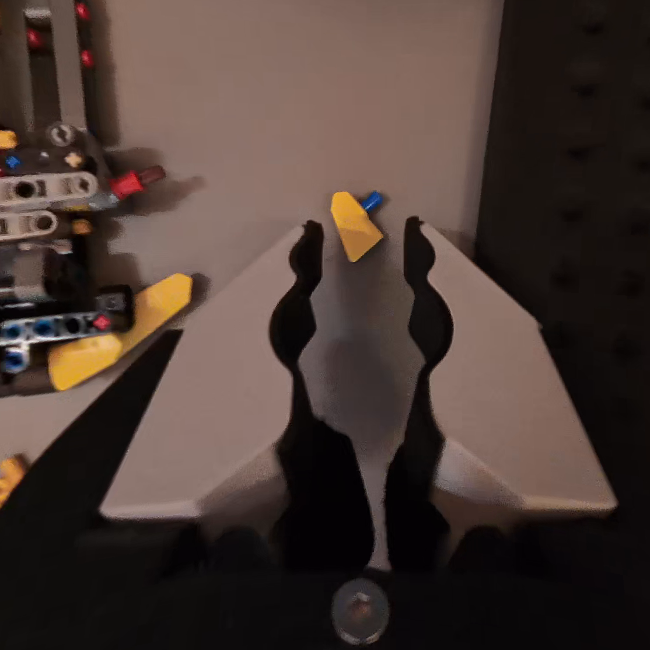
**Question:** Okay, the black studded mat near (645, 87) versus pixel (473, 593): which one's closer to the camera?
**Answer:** pixel (473, 593)

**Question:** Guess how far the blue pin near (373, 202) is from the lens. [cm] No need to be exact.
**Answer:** roughly 16 cm

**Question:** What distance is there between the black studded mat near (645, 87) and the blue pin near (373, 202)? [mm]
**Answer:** roughly 101 mm

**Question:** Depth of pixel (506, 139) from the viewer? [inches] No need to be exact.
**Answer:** roughly 6 in

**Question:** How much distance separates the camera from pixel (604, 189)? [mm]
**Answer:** roughly 146 mm

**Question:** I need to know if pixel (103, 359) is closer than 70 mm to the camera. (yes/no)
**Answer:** no

